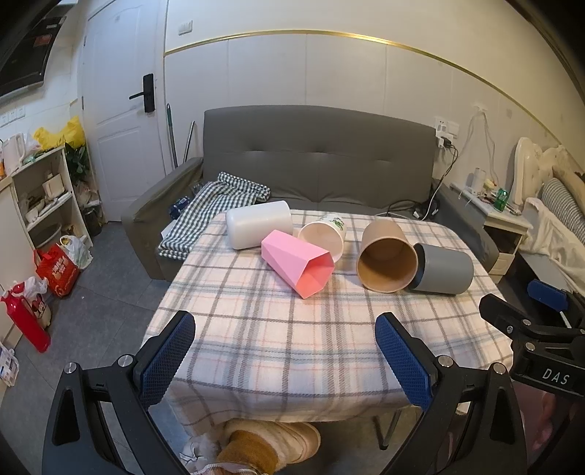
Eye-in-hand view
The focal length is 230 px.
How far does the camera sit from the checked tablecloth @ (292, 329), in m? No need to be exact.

0.25 m.

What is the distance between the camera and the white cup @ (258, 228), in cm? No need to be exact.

About 34 cm.

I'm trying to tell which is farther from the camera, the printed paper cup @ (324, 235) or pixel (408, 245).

My answer is the printed paper cup @ (324, 235).

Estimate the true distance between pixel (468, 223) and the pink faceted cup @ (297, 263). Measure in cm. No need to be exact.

roughly 79 cm

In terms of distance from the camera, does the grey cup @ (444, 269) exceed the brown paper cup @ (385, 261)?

No

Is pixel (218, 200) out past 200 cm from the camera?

No

